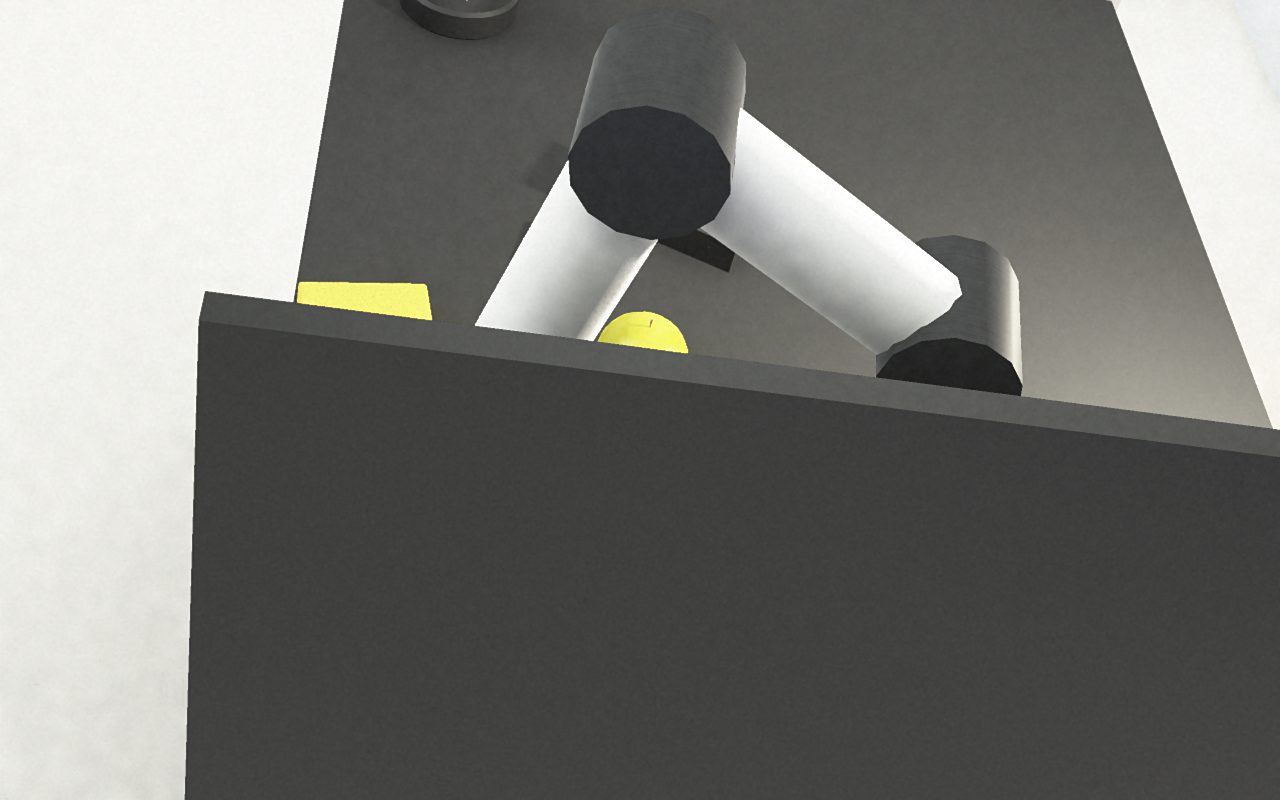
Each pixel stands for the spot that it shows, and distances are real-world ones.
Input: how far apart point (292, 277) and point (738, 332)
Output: 1.23 m
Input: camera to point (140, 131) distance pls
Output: 2.85 m
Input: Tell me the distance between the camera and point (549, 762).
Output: 1.07 m
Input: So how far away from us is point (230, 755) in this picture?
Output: 1.06 m
